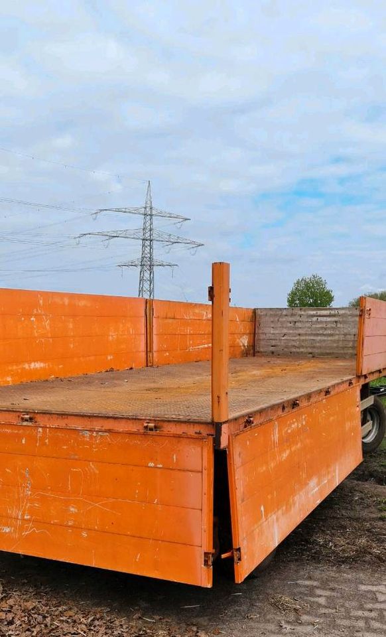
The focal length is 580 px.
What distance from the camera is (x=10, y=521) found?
3.30 metres

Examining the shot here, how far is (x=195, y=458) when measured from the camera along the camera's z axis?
2875 millimetres

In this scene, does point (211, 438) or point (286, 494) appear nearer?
point (211, 438)

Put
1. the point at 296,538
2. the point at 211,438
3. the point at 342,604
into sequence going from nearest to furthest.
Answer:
the point at 211,438 → the point at 342,604 → the point at 296,538

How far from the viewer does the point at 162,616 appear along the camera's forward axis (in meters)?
3.30

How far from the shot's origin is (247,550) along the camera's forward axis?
2.99 meters

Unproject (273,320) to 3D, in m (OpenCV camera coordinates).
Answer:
(1.29, 0.03, 9.25)

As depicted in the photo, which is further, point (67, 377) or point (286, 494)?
point (67, 377)

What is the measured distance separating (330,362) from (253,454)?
4889 millimetres

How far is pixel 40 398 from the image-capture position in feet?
12.9

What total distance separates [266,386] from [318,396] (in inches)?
22.7

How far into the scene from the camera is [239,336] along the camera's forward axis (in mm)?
8867

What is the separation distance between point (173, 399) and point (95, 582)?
4.21 ft

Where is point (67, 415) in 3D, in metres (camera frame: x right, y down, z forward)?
(-0.68, 0.53, 3.17)

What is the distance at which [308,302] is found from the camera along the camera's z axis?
5678 centimetres

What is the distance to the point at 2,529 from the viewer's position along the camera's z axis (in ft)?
10.9

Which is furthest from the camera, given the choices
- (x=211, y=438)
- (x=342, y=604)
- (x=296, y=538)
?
(x=296, y=538)

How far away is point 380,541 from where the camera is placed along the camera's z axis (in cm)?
456

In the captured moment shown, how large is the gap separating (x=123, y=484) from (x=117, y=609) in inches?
35.4

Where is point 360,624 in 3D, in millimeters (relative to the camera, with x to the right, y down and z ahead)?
(941, 1719, 3256)

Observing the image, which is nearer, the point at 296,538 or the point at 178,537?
the point at 178,537

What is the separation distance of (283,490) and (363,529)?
171 centimetres

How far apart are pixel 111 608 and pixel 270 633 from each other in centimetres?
93
